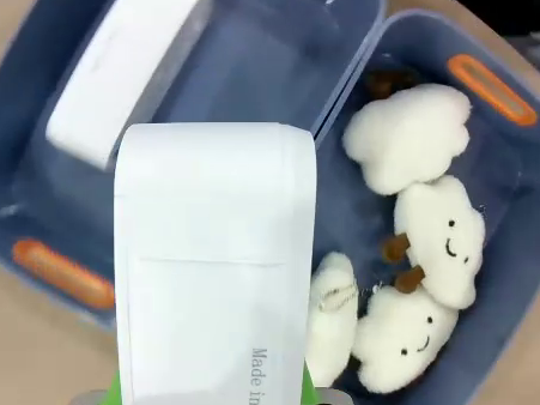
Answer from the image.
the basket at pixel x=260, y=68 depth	32.1 centimeters
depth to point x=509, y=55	34.3 centimeters
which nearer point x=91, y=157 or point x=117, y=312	point x=117, y=312
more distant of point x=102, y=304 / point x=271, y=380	point x=102, y=304
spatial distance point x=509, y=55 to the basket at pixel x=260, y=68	23.0 centimeters
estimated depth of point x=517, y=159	34.0 centimeters
